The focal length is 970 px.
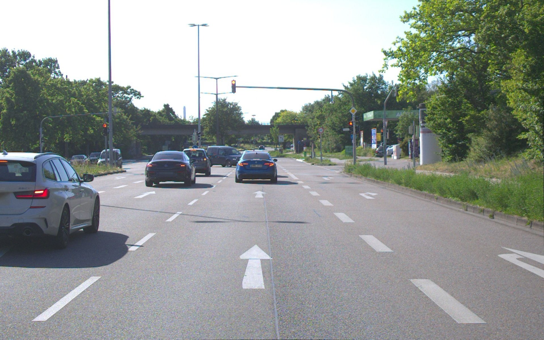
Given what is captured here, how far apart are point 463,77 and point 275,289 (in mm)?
44096

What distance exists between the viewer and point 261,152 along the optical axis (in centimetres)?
4374

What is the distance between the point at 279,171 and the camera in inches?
1723

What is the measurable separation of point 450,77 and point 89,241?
40.2 metres

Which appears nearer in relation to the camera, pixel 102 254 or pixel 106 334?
pixel 106 334

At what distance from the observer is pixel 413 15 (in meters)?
50.1

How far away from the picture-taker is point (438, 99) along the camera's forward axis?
5677 centimetres

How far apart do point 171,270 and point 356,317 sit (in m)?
3.84

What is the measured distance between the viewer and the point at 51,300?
9.53 m

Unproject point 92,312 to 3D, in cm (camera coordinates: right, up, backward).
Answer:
(-162, -132, -886)

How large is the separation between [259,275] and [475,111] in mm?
39715

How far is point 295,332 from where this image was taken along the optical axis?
811cm

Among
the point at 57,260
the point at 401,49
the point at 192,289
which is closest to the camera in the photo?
the point at 192,289

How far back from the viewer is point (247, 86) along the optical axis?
6387cm

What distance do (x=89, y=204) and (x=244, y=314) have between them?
7652 mm

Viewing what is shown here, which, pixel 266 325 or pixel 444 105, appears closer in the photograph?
pixel 266 325

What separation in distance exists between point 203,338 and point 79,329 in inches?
42.8

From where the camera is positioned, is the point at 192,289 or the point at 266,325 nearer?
the point at 266,325

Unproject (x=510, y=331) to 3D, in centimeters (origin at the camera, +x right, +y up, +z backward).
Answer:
(204, -140, -824)

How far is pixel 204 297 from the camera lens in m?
9.92

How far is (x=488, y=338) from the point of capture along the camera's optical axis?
7939 mm

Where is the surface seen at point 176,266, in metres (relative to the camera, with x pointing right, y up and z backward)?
(-1.21, -1.28, -12.54)

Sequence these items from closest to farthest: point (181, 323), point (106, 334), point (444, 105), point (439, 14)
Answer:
point (106, 334) → point (181, 323) → point (439, 14) → point (444, 105)
